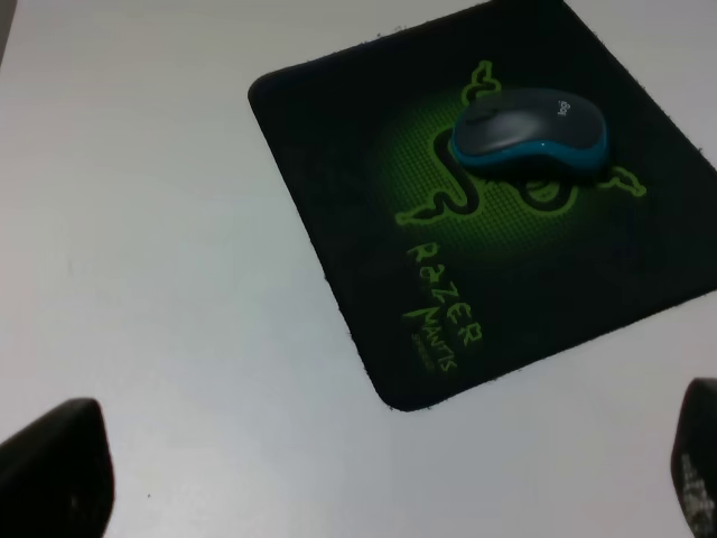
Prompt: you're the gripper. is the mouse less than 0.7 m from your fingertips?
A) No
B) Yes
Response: B

